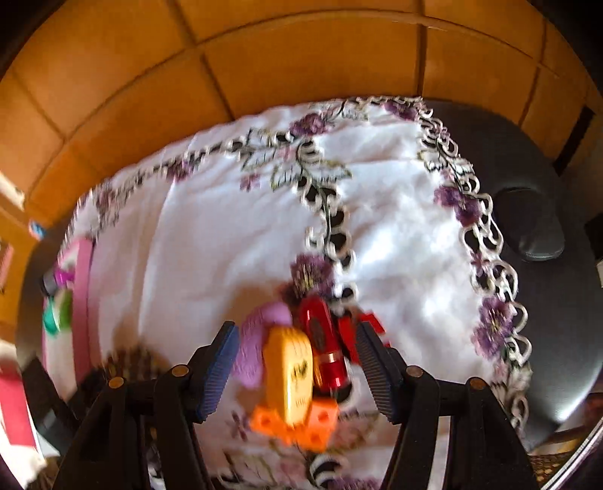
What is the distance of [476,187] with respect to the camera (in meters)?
0.208

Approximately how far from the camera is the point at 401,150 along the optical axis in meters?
0.246

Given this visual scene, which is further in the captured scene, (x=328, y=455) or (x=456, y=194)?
(x=456, y=194)

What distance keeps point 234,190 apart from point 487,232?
30.0 centimetres

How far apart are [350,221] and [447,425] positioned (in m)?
0.214

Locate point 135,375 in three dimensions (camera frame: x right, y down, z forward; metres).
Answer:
(-0.185, 0.129, 0.194)

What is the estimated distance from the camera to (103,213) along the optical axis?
0.328 metres

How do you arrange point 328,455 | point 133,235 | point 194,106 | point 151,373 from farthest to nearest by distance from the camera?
point 194,106
point 133,235
point 151,373
point 328,455

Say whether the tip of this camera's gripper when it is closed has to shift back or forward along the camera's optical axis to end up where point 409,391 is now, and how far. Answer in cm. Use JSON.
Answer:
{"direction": "back", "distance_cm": 6.4}

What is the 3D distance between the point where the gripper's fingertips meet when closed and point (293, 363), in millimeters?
33

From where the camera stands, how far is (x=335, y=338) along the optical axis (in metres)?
0.164

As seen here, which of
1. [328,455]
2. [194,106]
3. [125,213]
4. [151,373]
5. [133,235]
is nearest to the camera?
[328,455]

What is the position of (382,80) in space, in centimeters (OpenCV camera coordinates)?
(16.2, -34.3, 31.3)

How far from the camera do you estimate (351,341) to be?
0.164m

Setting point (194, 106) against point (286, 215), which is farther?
point (194, 106)

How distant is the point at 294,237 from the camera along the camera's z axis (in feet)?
0.749

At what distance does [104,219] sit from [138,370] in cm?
30.0

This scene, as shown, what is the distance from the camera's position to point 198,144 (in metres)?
0.332

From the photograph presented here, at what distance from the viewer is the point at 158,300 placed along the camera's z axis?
9.01 inches

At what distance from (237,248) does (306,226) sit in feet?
0.243

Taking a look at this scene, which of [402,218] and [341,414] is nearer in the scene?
[341,414]

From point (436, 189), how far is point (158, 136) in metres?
0.511

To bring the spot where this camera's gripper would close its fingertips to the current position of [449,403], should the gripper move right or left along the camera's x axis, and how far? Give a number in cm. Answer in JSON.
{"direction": "right", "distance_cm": 5.4}

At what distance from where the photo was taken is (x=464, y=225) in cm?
19.5

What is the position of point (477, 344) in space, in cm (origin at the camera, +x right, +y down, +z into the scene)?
(16.0, 7.2, 14.9)

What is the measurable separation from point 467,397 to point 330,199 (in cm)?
21.7

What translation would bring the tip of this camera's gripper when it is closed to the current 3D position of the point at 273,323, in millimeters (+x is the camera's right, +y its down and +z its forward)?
(-19, 9, 43)
